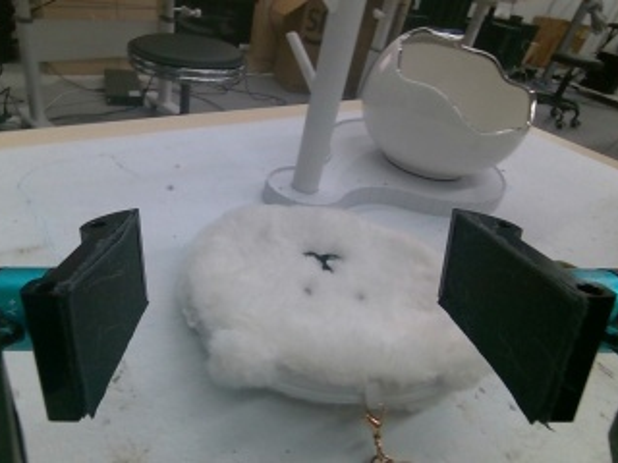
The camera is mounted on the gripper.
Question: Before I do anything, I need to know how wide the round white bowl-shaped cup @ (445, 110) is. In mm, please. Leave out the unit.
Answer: 123

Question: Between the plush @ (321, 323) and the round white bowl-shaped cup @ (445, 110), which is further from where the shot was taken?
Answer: round white bowl-shaped cup

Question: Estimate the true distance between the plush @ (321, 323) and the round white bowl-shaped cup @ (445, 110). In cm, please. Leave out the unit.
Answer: 20.4

